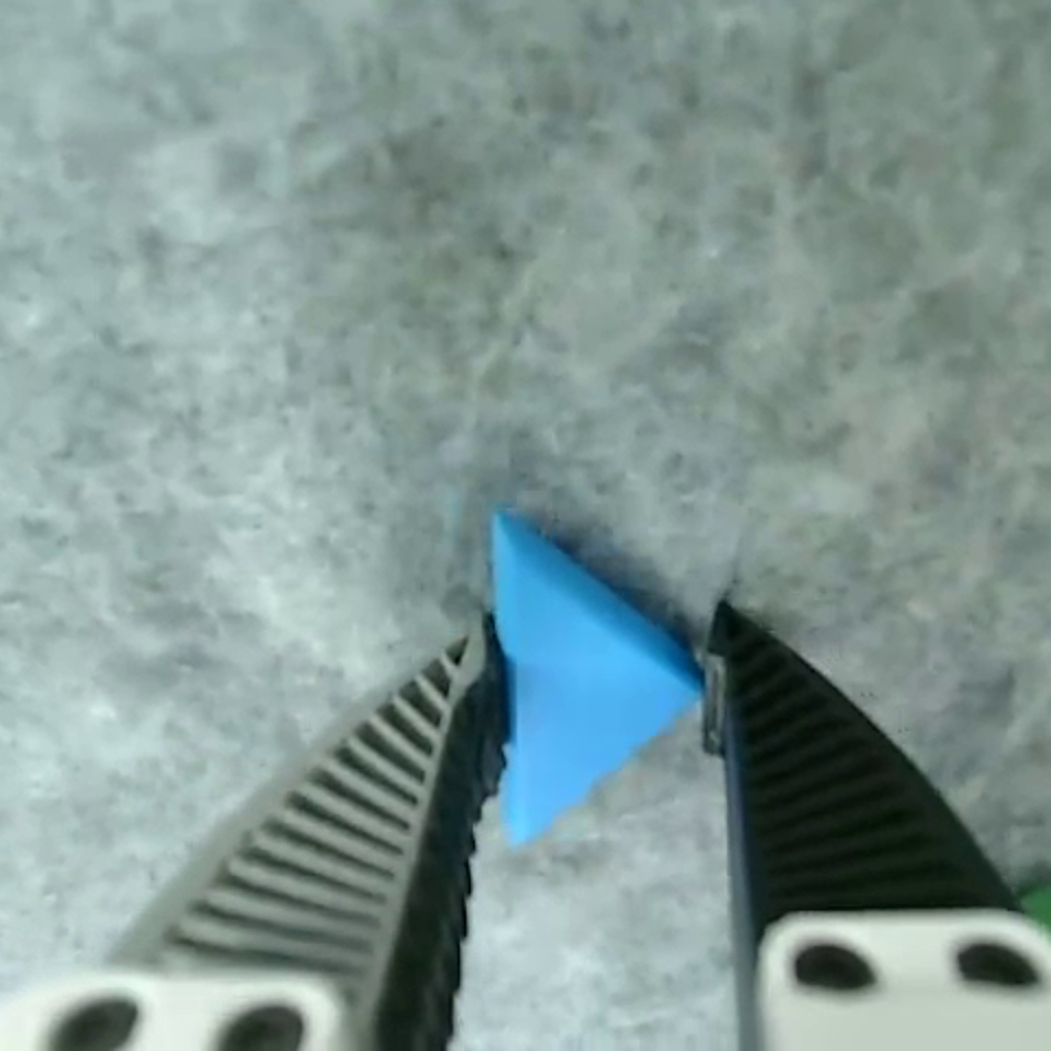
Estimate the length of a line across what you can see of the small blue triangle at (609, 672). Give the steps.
Real size ≈ 2.2 cm
Endpoints: (509, 677), (701, 668)
Apparent size = sqrt((701 - 509)^2 + (677 - 668)^2) = 192 px
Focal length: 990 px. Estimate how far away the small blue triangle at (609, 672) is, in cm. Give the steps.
Depth = focal length * real size / apparent size = 990 * 2.2 / 192 = 11.3 cm
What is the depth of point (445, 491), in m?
0.10
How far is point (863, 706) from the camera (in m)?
0.13
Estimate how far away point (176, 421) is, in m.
0.10
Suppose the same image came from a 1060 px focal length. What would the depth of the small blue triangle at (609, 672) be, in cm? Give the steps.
Depth = focal length * real size / apparent size = 1060 * 2.2 / 192 = 12.1 cm
